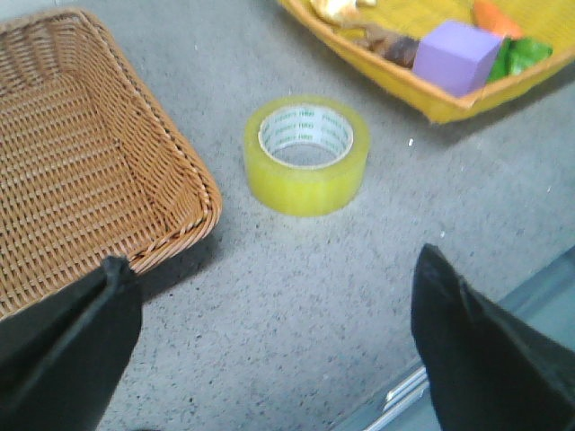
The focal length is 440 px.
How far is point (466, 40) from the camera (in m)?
0.42
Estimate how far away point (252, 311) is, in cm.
32.7
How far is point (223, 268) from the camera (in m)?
0.35
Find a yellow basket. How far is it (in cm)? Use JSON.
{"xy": [548, 21], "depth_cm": 52.5}
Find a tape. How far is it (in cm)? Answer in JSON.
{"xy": [306, 147], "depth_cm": 43.9}
